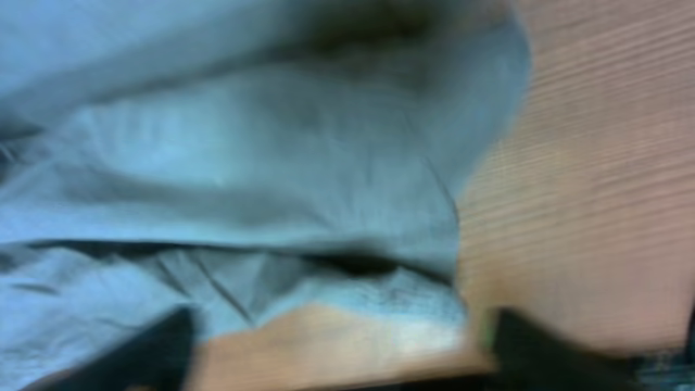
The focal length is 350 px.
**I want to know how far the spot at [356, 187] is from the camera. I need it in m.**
approx. 0.208 metres

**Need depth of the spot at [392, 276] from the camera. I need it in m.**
approx. 0.251 metres

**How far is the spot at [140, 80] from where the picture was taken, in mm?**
approx. 182 millimetres

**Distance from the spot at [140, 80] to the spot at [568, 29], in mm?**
approx. 210 millimetres

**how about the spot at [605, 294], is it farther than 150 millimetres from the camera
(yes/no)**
yes

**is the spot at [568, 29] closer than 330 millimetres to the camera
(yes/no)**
yes

